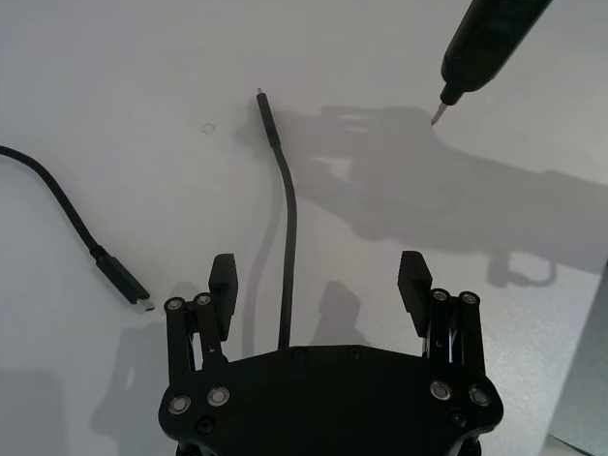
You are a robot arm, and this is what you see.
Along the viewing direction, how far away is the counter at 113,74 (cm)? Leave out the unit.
23.1
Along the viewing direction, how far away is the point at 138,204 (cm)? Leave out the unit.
19.7
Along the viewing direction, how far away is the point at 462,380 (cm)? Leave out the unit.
10.6
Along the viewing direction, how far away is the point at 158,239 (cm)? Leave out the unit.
19.1
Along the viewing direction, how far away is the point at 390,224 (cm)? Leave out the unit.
22.7
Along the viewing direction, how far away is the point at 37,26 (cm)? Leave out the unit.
23.4
